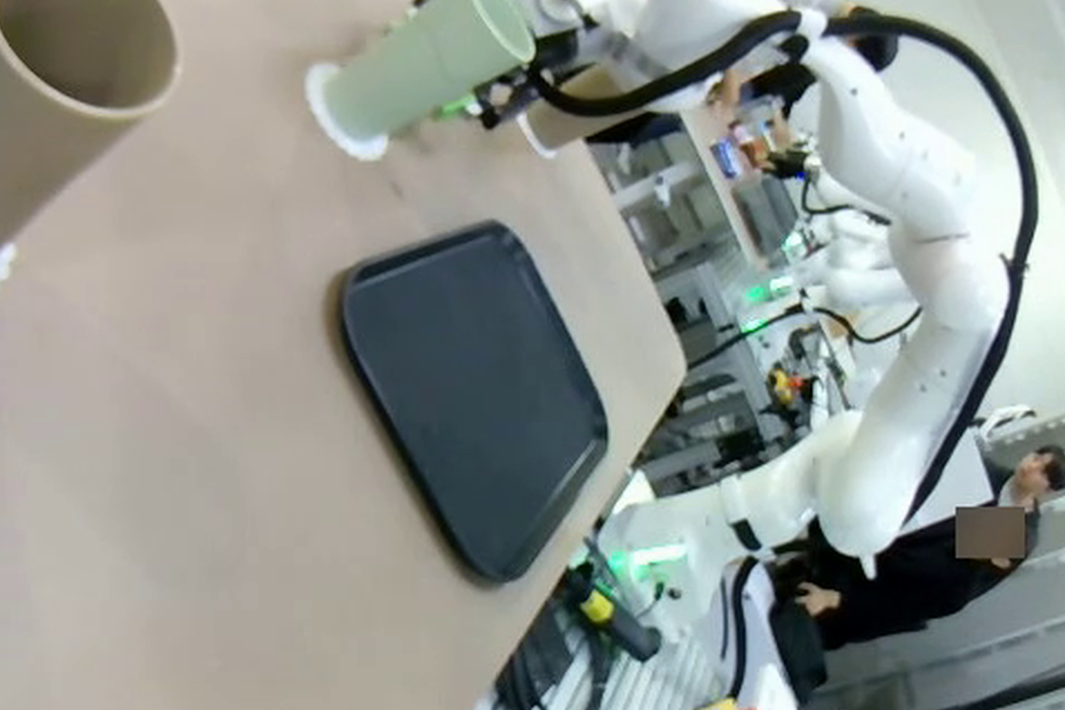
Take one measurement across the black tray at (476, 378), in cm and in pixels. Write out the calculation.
True size ≈ 26.7 cm
Opposite edges: (410, 248), (553, 533)
Apparent size = √((553 - 410)² + (533 - 248)²) = 319 px
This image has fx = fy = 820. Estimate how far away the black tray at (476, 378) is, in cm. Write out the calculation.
Distance = focal length · true size / apparent size = 820 · 26.7 / 319 = 68.6 cm
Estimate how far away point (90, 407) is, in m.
0.352
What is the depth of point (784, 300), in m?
2.657
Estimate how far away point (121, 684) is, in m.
0.325
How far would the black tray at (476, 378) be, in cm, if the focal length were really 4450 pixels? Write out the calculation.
Distance = focal length · true size / apparent size = 4450 · 26.7 / 319 = 372.5 cm
